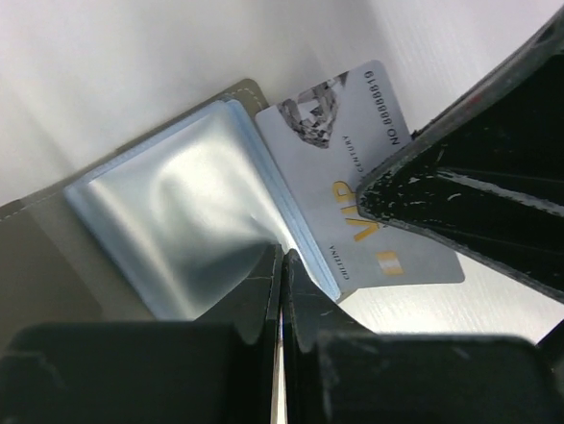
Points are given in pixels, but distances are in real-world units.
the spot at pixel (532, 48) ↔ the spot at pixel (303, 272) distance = 7.9 cm
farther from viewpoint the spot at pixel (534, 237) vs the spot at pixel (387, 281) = the spot at pixel (387, 281)
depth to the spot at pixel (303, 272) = 11.4 cm
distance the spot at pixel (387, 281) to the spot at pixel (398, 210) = 4.0 cm
